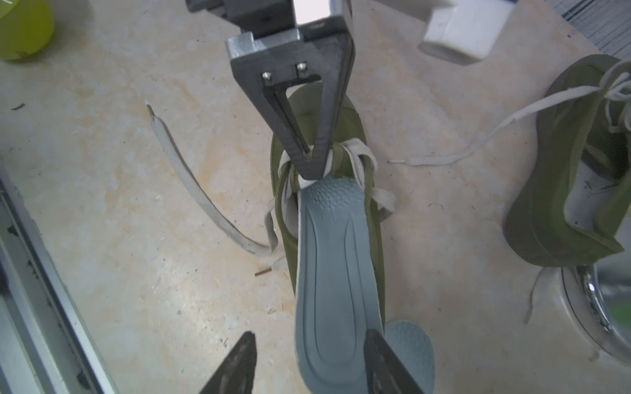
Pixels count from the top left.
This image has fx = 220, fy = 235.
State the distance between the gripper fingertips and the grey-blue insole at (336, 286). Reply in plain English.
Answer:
Straight-line range from the fingertips to the grey-blue insole at (336, 286): 0.06 metres.
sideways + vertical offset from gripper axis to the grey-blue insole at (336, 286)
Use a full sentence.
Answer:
To center the grey-blue insole at (336, 286) on the tool axis, the gripper moves 0.02 metres to the right and 0.03 metres down.
